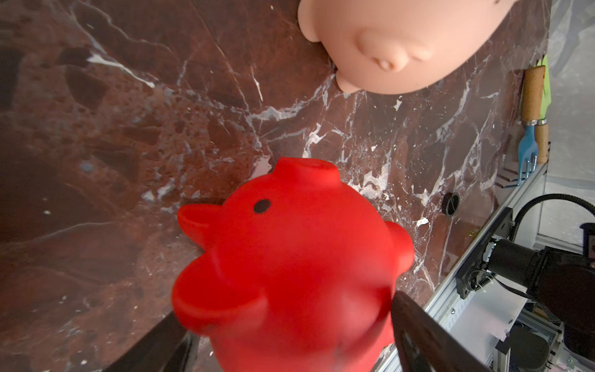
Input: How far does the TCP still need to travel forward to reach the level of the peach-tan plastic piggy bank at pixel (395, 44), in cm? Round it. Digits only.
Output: 5
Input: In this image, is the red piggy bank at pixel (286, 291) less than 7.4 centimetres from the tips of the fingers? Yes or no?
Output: yes
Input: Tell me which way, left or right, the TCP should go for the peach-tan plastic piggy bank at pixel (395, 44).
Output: right
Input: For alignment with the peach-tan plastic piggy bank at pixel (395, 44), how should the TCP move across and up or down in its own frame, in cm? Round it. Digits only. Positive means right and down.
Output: [5, -10]
